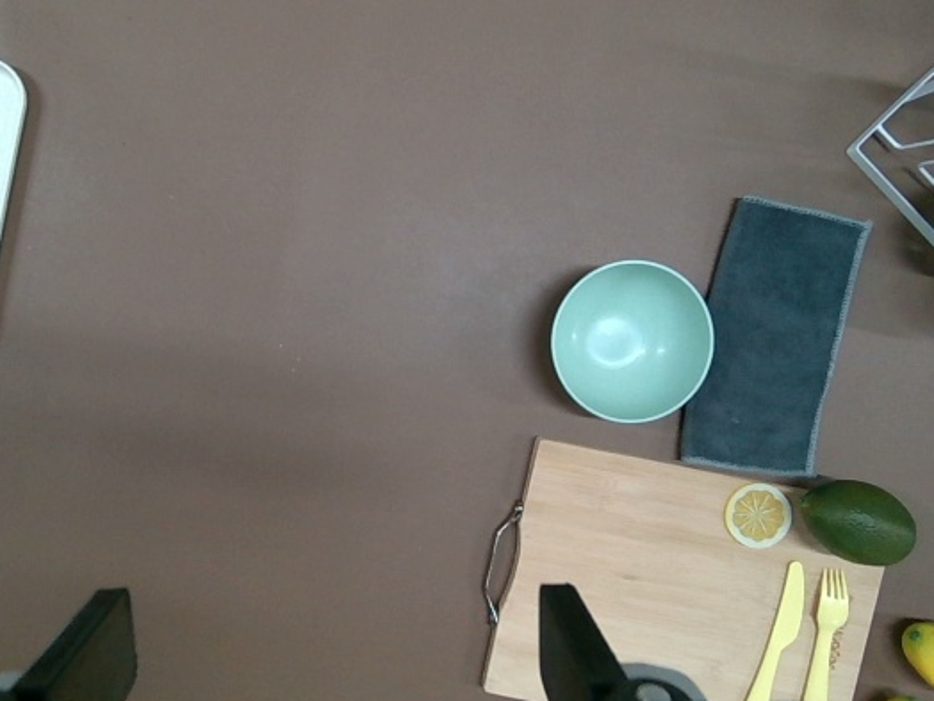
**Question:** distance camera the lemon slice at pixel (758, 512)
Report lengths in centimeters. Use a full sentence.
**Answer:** The lemon slice at pixel (758, 512) appears at a camera distance of 60.4 cm.

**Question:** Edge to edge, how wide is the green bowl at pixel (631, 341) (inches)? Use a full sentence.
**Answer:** Measured across, the green bowl at pixel (631, 341) comes to 5.1 in.

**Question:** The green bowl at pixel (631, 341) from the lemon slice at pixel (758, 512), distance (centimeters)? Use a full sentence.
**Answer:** The segment joining the green bowl at pixel (631, 341) and the lemon slice at pixel (758, 512) has a length of 18.9 cm.

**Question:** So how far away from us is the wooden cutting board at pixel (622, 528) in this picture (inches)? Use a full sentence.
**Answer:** The wooden cutting board at pixel (622, 528) has a depth from the camera of 23.9 in.

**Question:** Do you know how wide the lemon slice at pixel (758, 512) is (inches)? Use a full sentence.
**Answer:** To fit around the lemon slice at pixel (758, 512), the fingers should spread 2.3 in.

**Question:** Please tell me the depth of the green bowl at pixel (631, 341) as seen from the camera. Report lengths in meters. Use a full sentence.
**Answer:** The range from the camera to the green bowl at pixel (631, 341) is 0.599 m.

